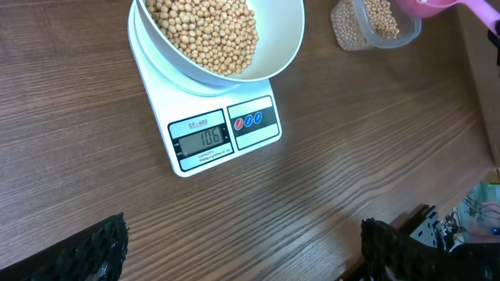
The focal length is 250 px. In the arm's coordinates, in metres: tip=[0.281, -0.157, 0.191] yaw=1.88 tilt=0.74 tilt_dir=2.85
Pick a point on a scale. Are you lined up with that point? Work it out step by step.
Scale: at (217, 121)
Where the gripper would land if it went straight down: (162, 193)
Offset right in the image: about 0.054 m
Offset up in the image: about 0.083 m
Image right, in the arm's axes = (cos(yaw), sin(yaw)) = (cos(1.88), sin(1.88)) = (-0.304, 0.953)
Image up, in the arm's axes = (-sin(yaw), cos(yaw)) = (-0.953, -0.304)
Move = offset right * image right + offset up * image up = 0.054 * (-0.304, 0.953) + 0.083 * (-0.953, -0.304) = (-0.096, 0.026) m
New position = tip + move = (0.281, -0.157) + (-0.096, 0.026) = (0.185, -0.131) m
Distance to move = sqrt((-0.096)^2 + 0.026^2) = 0.099 m
Lined up (within 0.02 m)? 0.099 >= 0.02, so no
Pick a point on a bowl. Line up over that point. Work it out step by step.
Bowl: at (280, 16)
Where the gripper would land if it went straight down: (162, 193)
Offset right in the image: about 0.104 m
Offset up in the image: about 0.199 m
Image right, in the arm's axes = (cos(yaw), sin(yaw)) = (cos(1.88), sin(1.88)) = (-0.304, 0.953)
Image up, in the arm's axes = (-sin(yaw), cos(yaw)) = (-0.953, -0.304)
Move = offset right * image right + offset up * image up = 0.104 * (-0.304, 0.953) + 0.199 * (-0.953, -0.304) = (-0.221, 0.039) m
New position = tip + move = (0.281, -0.157) + (-0.221, 0.039) = (0.060, -0.118) m
Distance to move = sqrt((-0.221)^2 + 0.039^2) = 0.224 m
Lined up before moving (within 0.02 m)? 0.224 >= 0.02, so no
